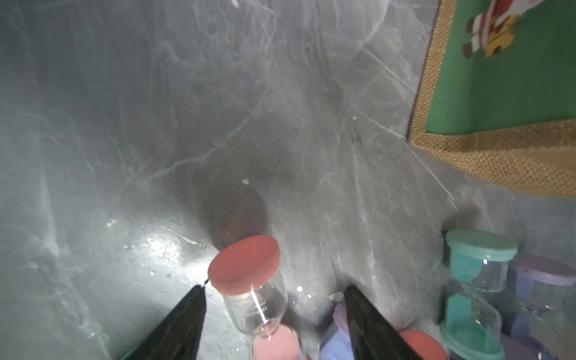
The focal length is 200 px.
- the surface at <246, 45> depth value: 5in.
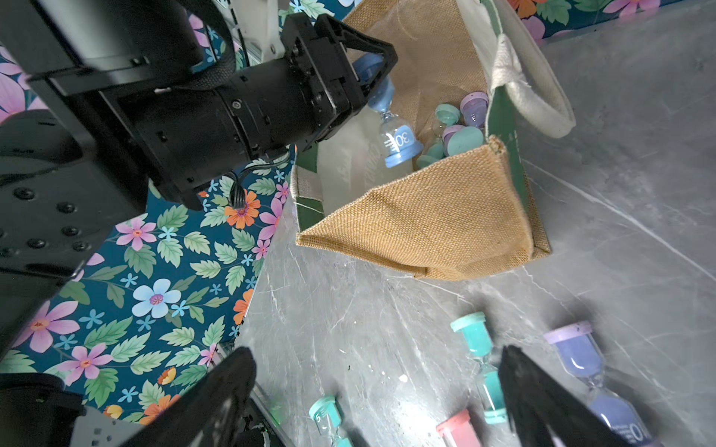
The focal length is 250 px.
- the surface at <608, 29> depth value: 14in.
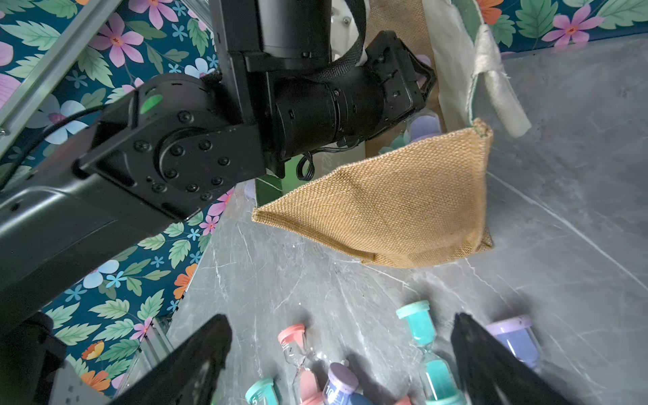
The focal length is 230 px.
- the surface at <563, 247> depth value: 10in.
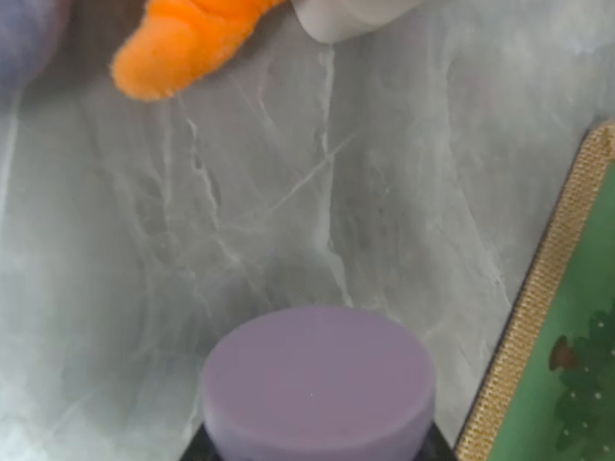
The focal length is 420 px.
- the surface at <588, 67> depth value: 6in.
